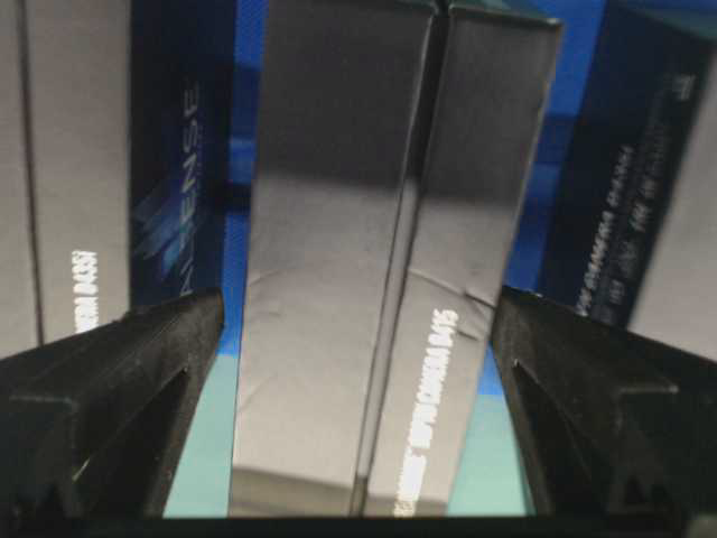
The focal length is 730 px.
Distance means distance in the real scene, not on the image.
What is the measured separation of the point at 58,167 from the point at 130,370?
58mm

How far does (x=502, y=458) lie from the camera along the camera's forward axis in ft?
0.98

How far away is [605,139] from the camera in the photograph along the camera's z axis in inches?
7.41

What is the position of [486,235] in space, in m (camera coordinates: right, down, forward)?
(0.027, -0.008, 0.146)

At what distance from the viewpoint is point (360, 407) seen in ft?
0.55

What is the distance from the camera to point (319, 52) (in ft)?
0.44

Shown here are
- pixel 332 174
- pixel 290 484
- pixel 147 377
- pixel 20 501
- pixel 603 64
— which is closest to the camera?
pixel 20 501

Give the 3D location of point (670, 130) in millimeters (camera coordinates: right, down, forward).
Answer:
(63, -29, 145)

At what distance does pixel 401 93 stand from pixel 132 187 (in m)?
0.06

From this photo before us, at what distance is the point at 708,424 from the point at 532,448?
1.93 inches

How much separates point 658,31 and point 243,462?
13.8 cm

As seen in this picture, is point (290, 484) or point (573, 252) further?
point (573, 252)

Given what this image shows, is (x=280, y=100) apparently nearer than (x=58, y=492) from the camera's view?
No

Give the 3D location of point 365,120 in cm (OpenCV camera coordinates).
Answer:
(0.2, -3.0, 13.8)

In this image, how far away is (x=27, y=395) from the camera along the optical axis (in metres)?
0.09

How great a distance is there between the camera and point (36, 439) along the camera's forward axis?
86 millimetres

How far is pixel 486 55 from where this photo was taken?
0.13 meters

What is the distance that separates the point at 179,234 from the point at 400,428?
0.259 ft

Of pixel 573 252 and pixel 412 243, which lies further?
pixel 573 252

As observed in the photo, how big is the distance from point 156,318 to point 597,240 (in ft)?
0.36

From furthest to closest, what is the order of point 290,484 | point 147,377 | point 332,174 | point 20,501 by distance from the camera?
point 290,484
point 332,174
point 147,377
point 20,501

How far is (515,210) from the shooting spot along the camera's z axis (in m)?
0.14

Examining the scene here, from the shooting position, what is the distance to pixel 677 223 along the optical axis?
14.3cm
